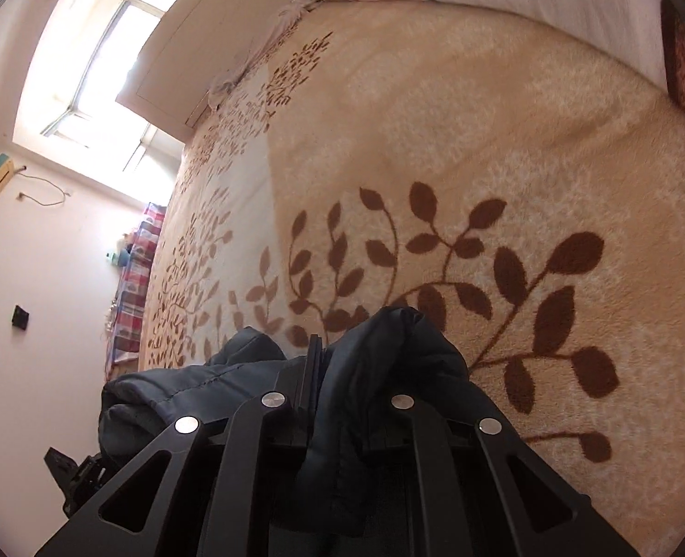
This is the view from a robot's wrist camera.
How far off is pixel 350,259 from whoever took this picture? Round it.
About 21 cm
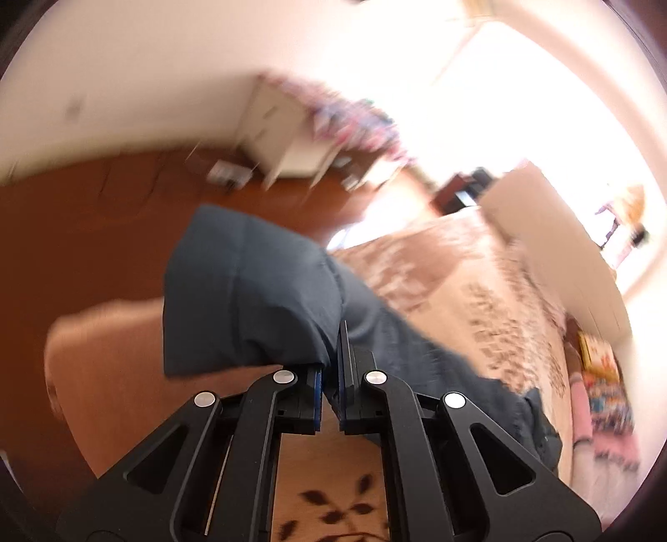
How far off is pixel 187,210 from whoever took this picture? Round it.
About 95 cm
